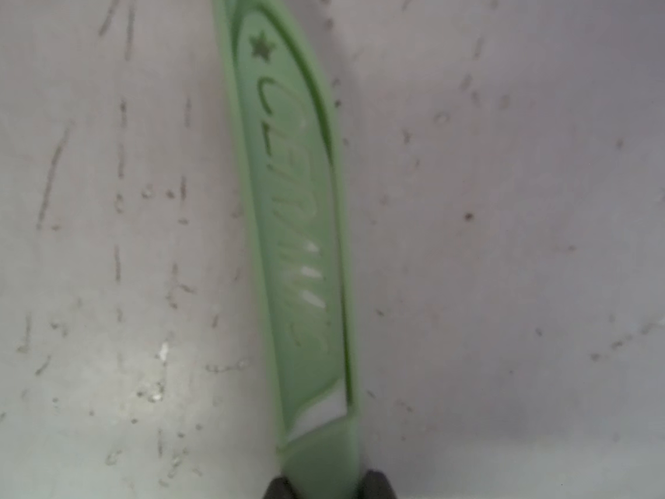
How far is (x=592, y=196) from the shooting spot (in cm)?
8.1

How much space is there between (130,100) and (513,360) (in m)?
0.094

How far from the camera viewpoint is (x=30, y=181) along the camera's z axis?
0.249 feet

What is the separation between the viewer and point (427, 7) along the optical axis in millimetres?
73

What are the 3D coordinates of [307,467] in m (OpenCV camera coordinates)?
(-0.006, 0.046, 0.087)

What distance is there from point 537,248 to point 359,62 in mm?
50

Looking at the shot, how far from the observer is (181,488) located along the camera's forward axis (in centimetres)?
9.2

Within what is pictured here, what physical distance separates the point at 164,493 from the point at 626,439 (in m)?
0.113

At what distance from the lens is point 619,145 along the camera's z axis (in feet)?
0.260

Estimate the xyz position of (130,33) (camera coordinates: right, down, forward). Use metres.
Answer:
(-0.036, -0.036, 0.072)

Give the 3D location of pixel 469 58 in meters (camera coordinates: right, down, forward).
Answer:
(0.025, -0.032, 0.075)

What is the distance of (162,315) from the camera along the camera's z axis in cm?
8.3

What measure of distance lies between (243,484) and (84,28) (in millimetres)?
95

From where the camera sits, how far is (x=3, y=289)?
8.0cm

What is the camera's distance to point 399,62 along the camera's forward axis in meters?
0.075

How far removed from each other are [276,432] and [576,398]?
70 millimetres

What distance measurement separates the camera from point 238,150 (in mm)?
76

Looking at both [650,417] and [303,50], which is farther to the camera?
[650,417]

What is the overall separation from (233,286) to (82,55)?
0.048m
